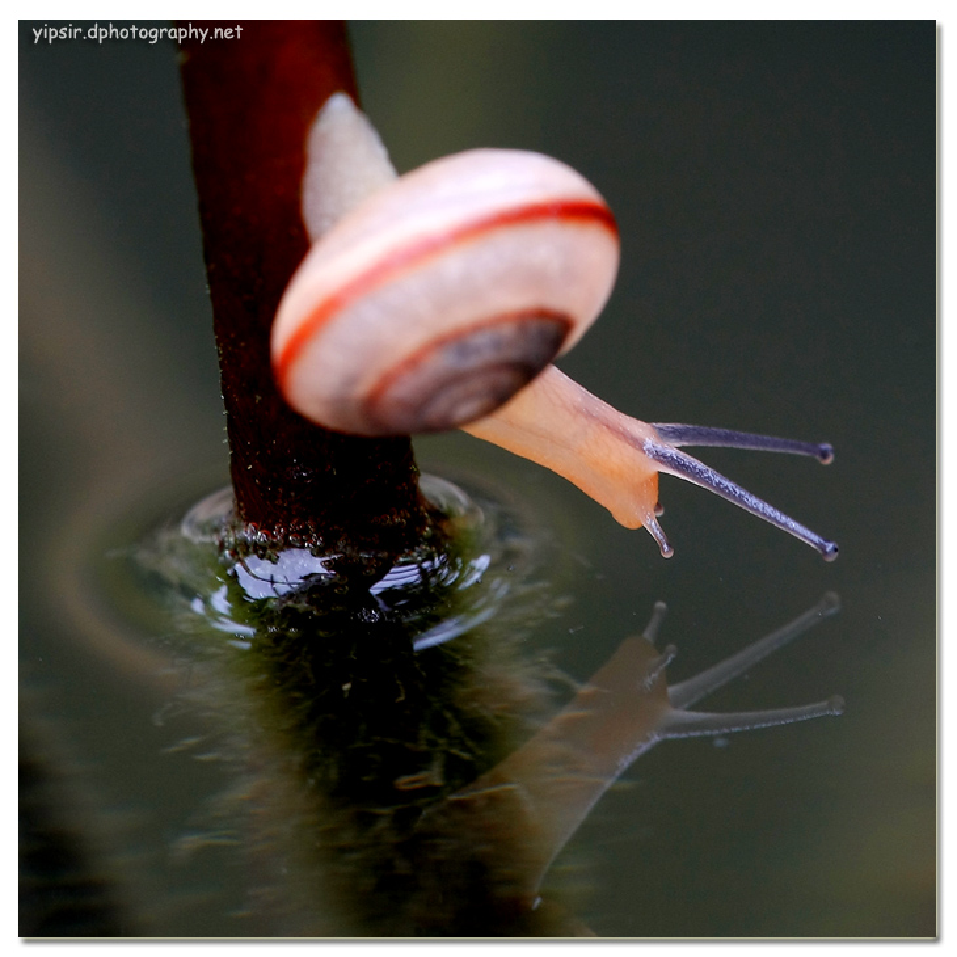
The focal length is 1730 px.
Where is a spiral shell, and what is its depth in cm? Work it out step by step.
Location: (443, 294)
Opposite edges: (283, 391), (601, 197)
Apparent size = sqrt((601 - 283)^2 + (391 - 197)^2) = 373 px
Physical size ≈ 1.4 cm
Distance = focal length * physical size / apparent size = 1730 * 1.4 / 373 = 6.5 cm
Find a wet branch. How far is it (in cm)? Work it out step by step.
Location: (256, 273)
Opposite edges: (232, 25), (327, 548)
Apparent size = sqrt((327 - 232)^2 + (548 - 25)^2) = 532 px
Physical size ≈ 2.3 cm
Distance = focal length * physical size / apparent size = 1730 * 2.3 / 532 = 7.5 cm
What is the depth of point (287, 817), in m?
0.071
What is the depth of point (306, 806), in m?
0.072
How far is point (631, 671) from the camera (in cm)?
8.0
